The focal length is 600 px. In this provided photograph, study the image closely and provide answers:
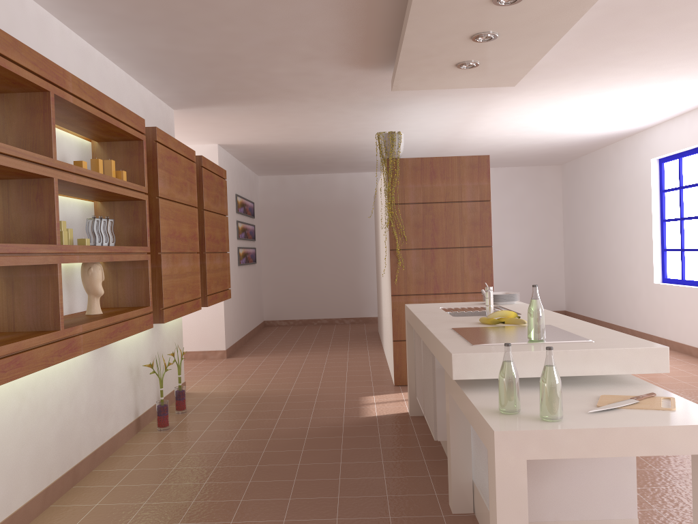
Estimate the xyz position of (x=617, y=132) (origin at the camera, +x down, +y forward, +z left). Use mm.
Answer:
(-1532, 7133, -3165)

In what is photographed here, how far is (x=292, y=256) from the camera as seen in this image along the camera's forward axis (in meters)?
10.0

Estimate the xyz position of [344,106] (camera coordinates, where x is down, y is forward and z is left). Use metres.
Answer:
(-1.39, 5.40, 0.04)

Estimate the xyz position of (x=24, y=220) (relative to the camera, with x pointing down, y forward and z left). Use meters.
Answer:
(-0.17, 2.40, 1.29)

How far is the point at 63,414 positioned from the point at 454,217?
135 inches

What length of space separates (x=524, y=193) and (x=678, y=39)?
20.0ft

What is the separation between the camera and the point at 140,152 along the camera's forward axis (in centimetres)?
344

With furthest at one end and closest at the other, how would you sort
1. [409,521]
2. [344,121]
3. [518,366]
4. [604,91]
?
[344,121], [604,91], [409,521], [518,366]

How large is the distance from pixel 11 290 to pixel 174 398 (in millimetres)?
2805

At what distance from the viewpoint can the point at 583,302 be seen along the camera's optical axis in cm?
919

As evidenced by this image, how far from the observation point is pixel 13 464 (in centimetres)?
269

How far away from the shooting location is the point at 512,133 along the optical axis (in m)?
6.99

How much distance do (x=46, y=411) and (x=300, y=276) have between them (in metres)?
7.11

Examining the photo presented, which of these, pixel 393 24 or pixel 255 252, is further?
pixel 255 252

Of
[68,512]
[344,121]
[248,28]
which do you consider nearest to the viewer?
[68,512]

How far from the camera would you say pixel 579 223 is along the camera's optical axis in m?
9.25

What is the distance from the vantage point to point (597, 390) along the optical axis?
7.46 feet

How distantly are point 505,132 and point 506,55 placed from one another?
3.32 meters

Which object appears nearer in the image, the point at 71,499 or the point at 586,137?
the point at 71,499

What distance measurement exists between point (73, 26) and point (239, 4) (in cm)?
98

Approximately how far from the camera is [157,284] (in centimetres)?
369

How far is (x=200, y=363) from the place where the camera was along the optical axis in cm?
681

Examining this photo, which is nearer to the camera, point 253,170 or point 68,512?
point 68,512
